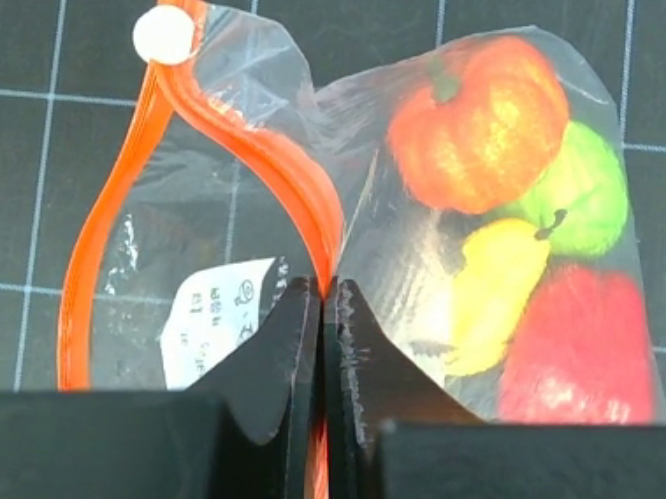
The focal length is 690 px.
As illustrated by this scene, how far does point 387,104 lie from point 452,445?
355mm

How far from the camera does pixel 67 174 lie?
38.1 centimetres

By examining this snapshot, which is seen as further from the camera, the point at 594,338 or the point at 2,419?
the point at 594,338

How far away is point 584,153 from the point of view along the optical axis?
37.5cm

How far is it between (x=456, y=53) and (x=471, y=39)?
0.042 ft

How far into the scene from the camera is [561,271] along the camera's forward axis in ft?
1.210

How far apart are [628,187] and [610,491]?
374 mm

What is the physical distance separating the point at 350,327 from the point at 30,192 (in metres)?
0.322

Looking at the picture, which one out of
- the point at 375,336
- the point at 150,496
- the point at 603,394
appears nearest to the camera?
the point at 150,496

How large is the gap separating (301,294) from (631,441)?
0.324 feet

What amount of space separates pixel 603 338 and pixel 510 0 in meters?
0.191

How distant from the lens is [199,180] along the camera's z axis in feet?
1.271

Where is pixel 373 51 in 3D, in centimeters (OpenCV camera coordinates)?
(2.2, -11.0, 37.8)

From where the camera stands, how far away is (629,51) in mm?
374

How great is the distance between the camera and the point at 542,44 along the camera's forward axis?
375 millimetres

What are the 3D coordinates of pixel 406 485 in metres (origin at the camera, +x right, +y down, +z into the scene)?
(0.004, 0.011, 0.033)

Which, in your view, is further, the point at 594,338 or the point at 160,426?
the point at 594,338

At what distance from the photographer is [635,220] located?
373mm

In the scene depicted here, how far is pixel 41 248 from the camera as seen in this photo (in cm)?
38.1

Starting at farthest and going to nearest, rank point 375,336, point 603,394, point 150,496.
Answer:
point 603,394
point 375,336
point 150,496

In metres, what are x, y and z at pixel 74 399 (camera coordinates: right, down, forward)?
(-0.013, 0.008, 0.035)

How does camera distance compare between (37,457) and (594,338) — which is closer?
(37,457)

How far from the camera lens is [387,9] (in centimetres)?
37.7
